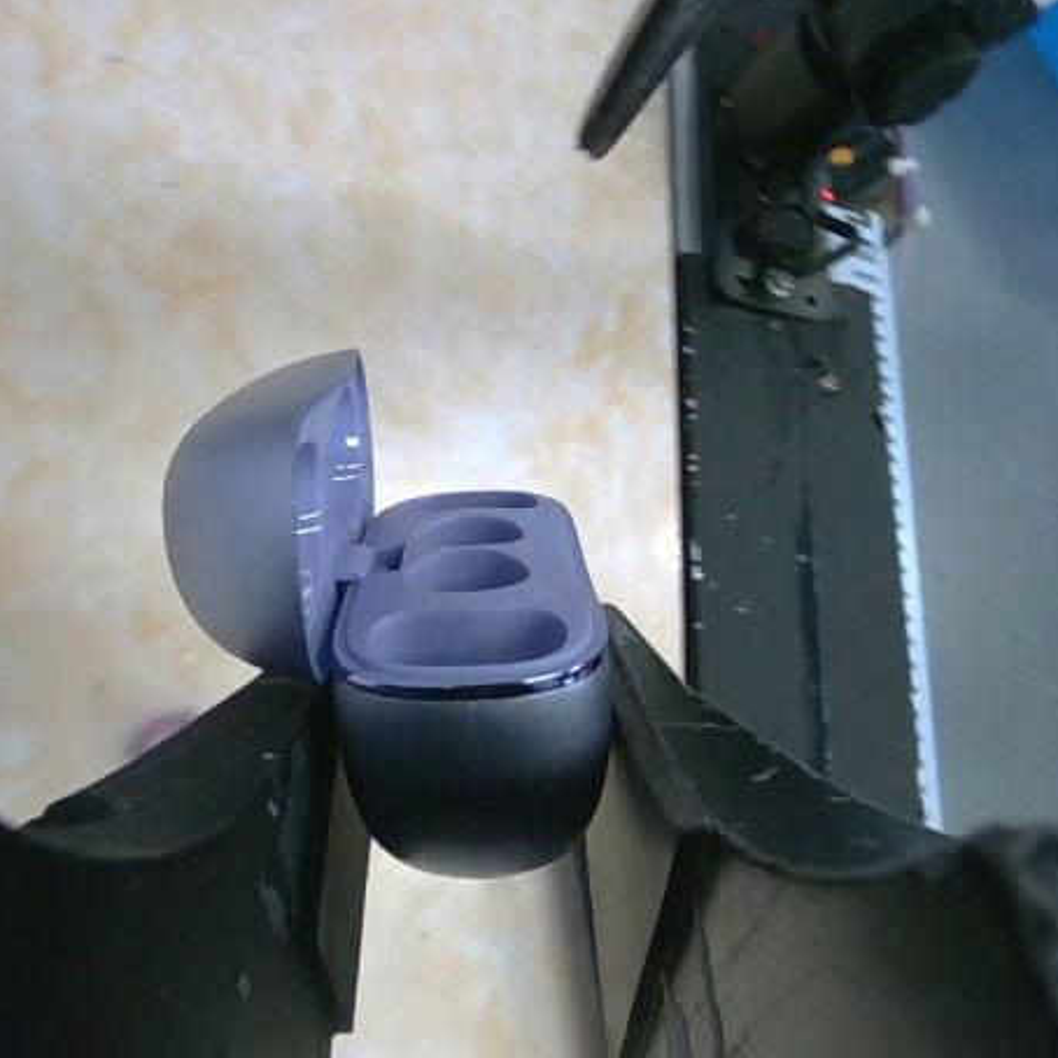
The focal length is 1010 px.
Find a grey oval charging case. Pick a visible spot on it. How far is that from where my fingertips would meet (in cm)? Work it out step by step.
Where the fingertips would meet: pixel (475, 630), depth ≈ 14.9 cm
Grey oval charging case: pixel (420, 604), depth ≈ 10.1 cm
Forward = object depth − fingertip depth = 10.1 − 14.9 = -4.8 cm
Right of the fingertips ≈ -0.6 cm
Down from the fingertips ≈ -0.9 cm
Total distance = √(forward² + right² + down²) = √((-4.8)² + (-0.6)² + (-0.9)²) = 4.9 cm
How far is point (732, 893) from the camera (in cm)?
6.3
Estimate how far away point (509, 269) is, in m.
0.42
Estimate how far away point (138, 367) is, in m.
0.34
